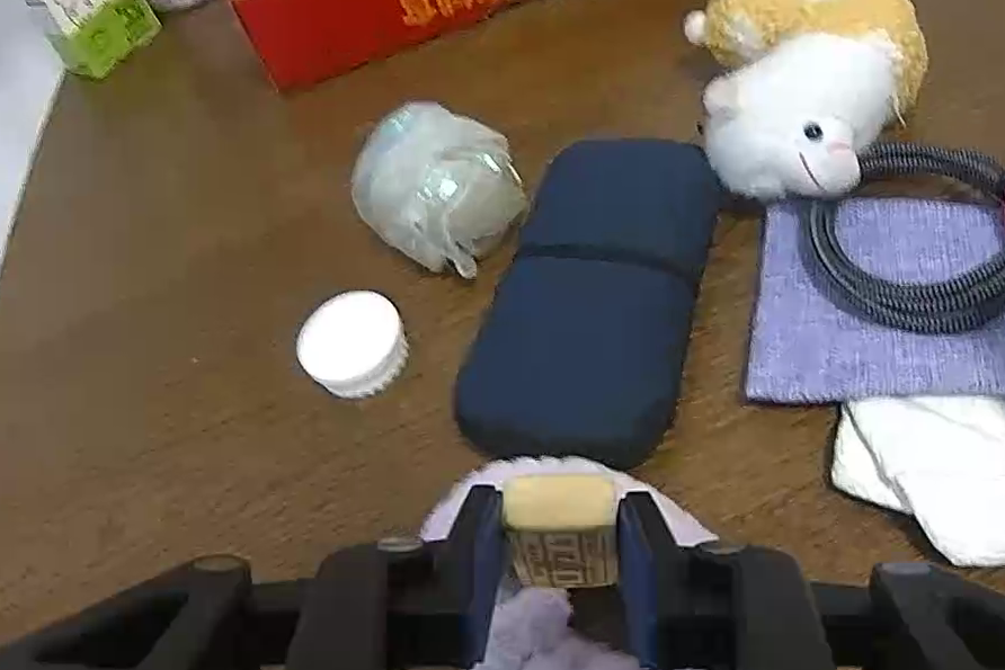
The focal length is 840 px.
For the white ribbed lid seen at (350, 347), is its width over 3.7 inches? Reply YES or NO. NO
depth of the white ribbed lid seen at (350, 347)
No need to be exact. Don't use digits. Twelve inches
